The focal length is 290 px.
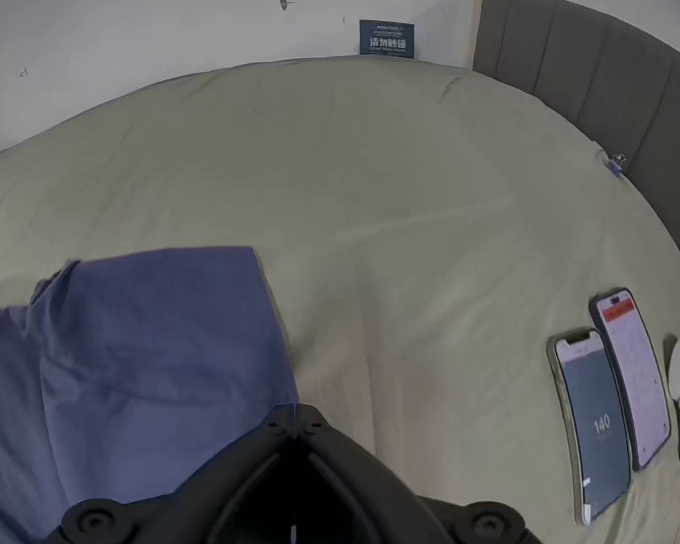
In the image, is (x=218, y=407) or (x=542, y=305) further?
(x=542, y=305)

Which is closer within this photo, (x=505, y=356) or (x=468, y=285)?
(x=505, y=356)

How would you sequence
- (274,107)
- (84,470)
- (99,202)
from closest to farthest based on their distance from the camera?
(84,470) → (99,202) → (274,107)

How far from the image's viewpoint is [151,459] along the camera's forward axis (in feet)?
0.380

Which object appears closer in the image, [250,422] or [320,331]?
[250,422]

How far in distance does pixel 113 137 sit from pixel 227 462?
0.569m

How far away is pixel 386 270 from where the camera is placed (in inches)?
7.96

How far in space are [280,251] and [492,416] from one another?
0.601 ft

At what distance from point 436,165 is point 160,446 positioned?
0.341 metres

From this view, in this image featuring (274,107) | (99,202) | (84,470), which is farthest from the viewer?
(274,107)

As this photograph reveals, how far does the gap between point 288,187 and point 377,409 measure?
200 millimetres

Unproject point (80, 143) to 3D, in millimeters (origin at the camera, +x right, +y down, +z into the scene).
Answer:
(-513, -276, 376)

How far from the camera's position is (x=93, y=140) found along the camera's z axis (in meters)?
0.370

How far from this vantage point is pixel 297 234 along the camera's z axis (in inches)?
8.62

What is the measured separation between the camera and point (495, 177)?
0.280 m

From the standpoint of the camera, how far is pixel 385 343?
0.561ft

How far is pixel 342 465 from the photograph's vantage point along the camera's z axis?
66mm

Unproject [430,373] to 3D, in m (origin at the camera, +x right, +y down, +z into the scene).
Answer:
(0.056, 0.060, 0.161)

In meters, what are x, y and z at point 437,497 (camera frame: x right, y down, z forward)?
(0.059, 0.121, 0.119)

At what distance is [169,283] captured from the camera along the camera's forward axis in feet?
0.578

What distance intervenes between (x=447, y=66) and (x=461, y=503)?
0.982 meters

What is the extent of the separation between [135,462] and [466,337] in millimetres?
223

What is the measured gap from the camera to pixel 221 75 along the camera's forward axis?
580 millimetres
